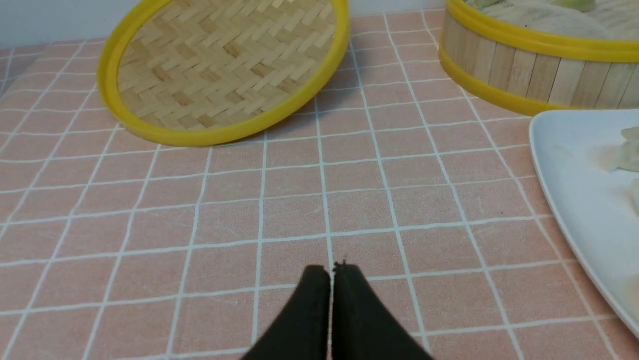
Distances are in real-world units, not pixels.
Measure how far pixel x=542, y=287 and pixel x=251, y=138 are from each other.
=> 248 mm
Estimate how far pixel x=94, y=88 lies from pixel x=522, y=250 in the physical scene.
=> 426 mm
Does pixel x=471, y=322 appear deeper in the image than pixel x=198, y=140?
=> no
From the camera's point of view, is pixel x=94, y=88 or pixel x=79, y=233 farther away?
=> pixel x=94, y=88
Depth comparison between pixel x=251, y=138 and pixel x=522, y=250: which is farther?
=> pixel x=251, y=138
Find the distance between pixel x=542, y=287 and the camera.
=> 273 mm
